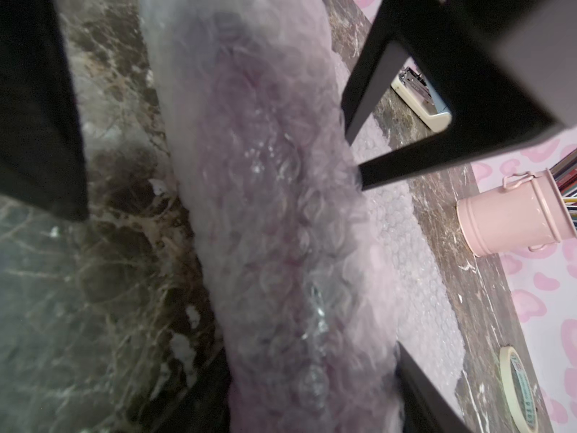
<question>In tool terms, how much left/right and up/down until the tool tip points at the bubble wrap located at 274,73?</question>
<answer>0 inches to the left and 4 inches up.</answer>
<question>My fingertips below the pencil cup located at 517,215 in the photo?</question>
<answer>Yes.</answer>
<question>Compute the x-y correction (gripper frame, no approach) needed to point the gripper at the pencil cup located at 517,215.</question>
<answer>It's 11 inches to the right and 2 inches down.</answer>
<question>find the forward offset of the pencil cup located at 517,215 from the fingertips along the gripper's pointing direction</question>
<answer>9 inches.</answer>
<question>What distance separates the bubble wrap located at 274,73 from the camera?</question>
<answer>Close to 3 inches.</answer>
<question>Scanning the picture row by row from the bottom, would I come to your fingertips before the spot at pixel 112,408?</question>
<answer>No.</answer>
